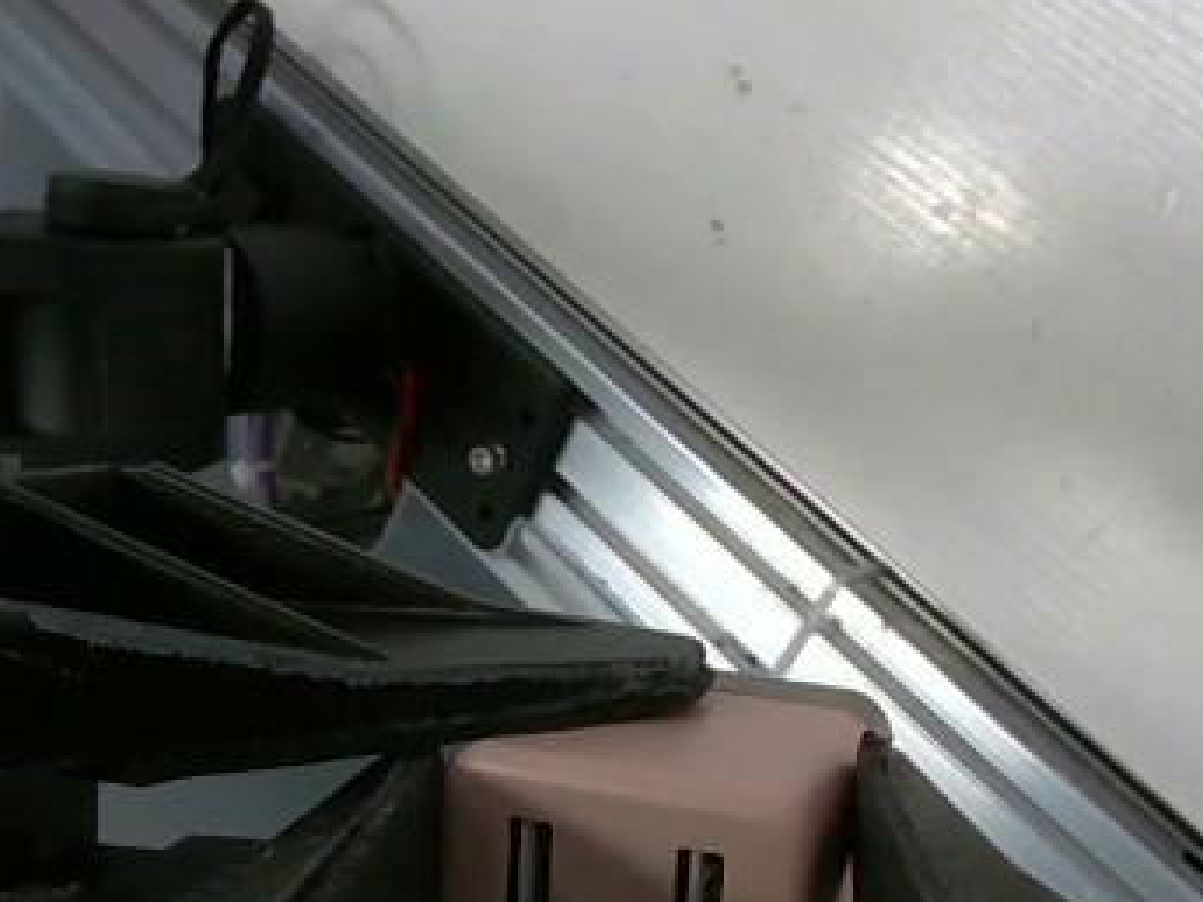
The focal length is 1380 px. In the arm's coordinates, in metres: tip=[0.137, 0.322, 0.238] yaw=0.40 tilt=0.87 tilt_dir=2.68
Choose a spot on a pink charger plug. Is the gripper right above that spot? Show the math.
Pink charger plug: pixel (641, 865)
Spot straight below the gripper: (646, 775)
Offset right in the image ~ 0.009 m
Offset up in the image ~ -0.004 m
Image right, in the arm's axes = (cos(yaw), sin(yaw)) = (cos(0.40), sin(0.40)) = (0.921, 0.389)
Image up, in the arm's axes = (-sin(yaw), cos(yaw)) = (-0.389, 0.921)
Move = offset right * image right + offset up * image up = 0.009 * (0.921, 0.389) + (-0.004) * (-0.389, 0.921) = (0.010, 0.000) m
New position = tip + move = (0.137, 0.322) + (0.010, 0.000) = (0.147, 0.322) m
Distance to move = sqrt(0.010**2 + 0.000**2) = 0.010 m
Lined up (within 0.02 m)? 0.010 < 0.02, so yes
